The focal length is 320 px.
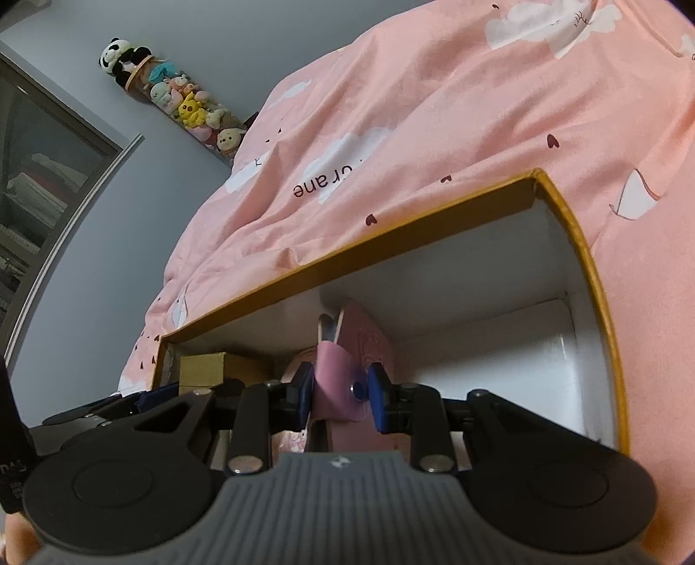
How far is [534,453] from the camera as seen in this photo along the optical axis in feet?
0.17

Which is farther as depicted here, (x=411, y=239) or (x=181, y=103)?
(x=181, y=103)

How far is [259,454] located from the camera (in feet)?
0.20

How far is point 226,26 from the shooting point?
1240mm

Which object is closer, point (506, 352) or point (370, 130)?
point (506, 352)

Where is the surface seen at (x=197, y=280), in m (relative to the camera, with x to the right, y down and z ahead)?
(-0.197, -0.018, 0.415)

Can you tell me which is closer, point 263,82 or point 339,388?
point 339,388

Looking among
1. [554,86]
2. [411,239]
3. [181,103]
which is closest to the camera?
[411,239]

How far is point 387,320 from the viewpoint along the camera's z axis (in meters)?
0.20

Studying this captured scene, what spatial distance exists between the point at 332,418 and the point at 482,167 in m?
0.22

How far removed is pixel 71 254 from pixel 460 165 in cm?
152.2

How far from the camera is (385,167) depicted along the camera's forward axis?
0.996 ft

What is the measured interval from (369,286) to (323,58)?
1010 mm

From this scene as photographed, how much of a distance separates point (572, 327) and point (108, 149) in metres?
2.05

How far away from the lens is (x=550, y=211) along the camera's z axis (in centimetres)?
9.6

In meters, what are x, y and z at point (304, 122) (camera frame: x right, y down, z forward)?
(-0.054, -0.242, 0.415)

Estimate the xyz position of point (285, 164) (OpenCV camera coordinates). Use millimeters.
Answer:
(-82, -186, 442)

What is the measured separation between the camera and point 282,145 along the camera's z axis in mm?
433

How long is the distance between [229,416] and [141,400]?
16.7 centimetres

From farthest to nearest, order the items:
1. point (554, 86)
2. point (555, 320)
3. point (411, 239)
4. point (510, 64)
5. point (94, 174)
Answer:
point (94, 174)
point (510, 64)
point (554, 86)
point (555, 320)
point (411, 239)

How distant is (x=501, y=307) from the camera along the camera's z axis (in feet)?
0.58

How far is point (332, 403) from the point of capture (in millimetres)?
129

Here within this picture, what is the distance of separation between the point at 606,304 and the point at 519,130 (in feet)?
0.79
